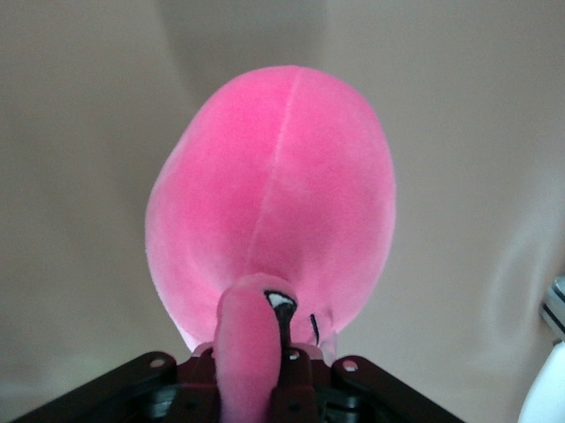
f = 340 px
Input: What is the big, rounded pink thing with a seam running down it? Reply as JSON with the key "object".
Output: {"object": "plush toy"}
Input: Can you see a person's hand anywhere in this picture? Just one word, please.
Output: No
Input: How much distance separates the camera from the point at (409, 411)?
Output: approx. 3.6 inches
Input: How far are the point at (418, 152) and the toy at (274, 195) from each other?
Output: approx. 11.8 inches
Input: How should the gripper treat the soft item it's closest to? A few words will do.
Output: Squeeze gently; it's soft fabric.
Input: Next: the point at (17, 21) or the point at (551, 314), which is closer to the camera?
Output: the point at (17, 21)
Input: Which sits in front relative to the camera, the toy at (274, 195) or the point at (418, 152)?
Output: the toy at (274, 195)
